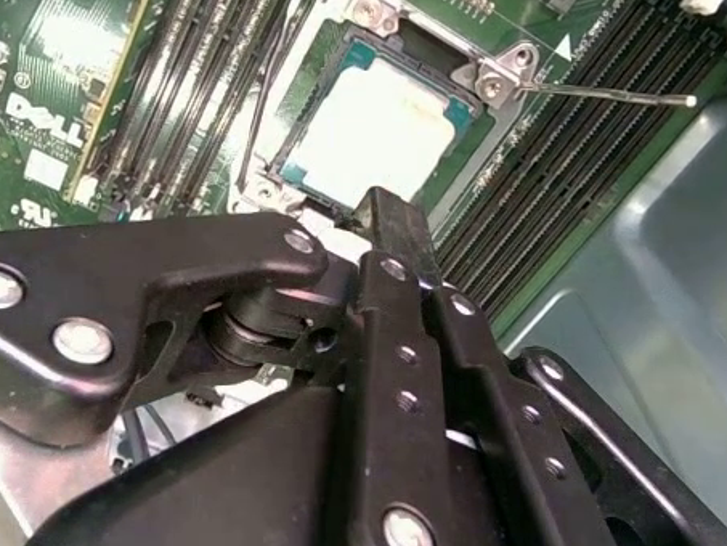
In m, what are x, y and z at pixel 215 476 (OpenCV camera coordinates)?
(-0.015, 0.021, 0.066)

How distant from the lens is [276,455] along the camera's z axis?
0.240ft

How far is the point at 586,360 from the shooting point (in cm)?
21.8

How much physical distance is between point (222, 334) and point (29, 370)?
0.153 ft

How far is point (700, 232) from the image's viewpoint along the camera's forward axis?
0.661 ft

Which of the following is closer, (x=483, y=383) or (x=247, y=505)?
(x=247, y=505)

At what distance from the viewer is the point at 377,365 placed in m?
0.087

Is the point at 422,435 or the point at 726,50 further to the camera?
the point at 726,50

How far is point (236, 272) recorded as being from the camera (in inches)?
3.83

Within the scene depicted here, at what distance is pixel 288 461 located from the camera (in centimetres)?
7.3

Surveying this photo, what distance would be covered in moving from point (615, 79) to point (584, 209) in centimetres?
4.6

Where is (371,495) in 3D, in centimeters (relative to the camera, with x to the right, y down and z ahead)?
(0.1, 2.2, 6.4)

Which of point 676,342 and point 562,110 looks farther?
point 562,110

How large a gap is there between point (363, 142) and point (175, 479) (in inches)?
6.37

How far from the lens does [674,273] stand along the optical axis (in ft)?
0.664

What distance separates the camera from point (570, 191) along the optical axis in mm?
227

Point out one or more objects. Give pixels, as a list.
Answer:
- thin retention lever [612, 95]
